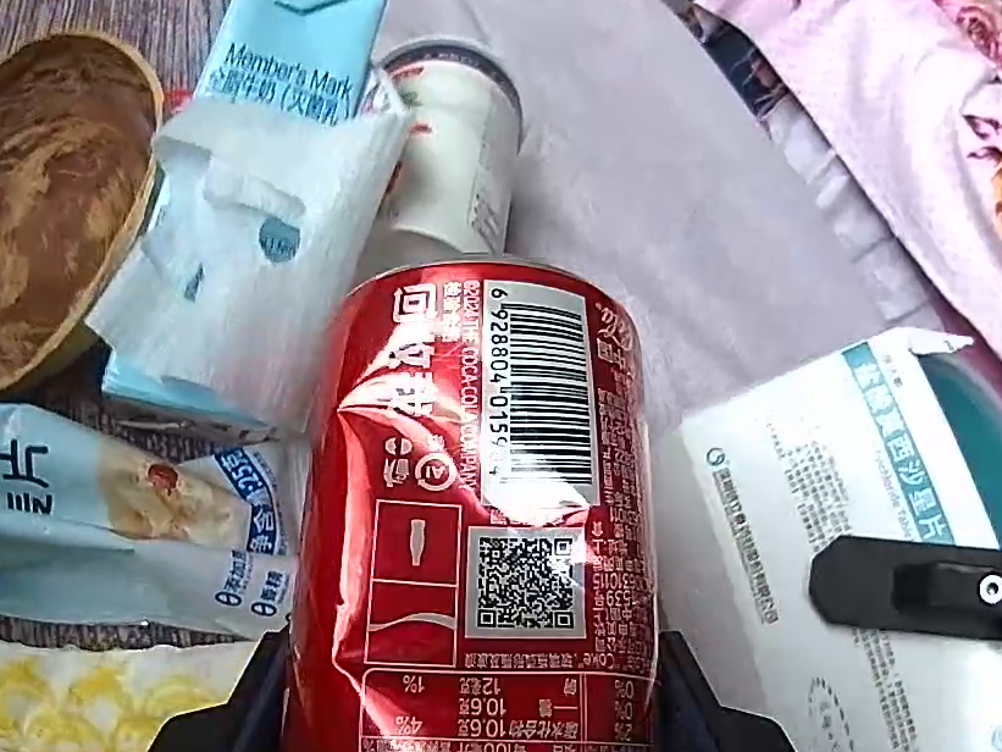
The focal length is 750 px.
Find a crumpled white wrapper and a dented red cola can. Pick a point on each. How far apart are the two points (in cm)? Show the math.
Crumpled white wrapper: at (256, 247), depth ≈ 13.1 cm
Dented red cola can: at (476, 576), depth ≈ 9.5 cm
Offset in the image plane ≈ 6.8 cm
Depth offset = 13.1 − 9.5 = 3.6 cm
Distance = √(offset in the image plane² + depth offset²) = √(6.8² + 3.6²) = 7.7 cm
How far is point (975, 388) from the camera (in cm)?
46.5
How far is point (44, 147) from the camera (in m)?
0.180
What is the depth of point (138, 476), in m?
0.138
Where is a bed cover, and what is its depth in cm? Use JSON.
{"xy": [732, 161], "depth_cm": 34.8}
